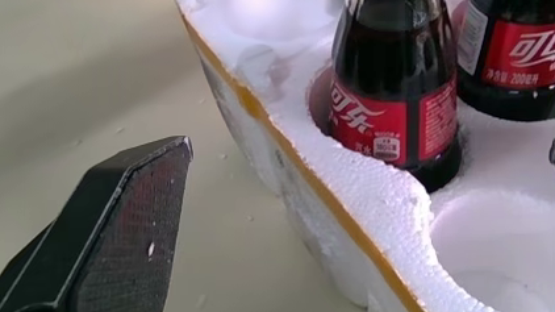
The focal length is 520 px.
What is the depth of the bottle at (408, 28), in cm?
18.3
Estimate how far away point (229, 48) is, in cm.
25.0
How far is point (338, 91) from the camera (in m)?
0.202
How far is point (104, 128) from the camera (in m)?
0.351
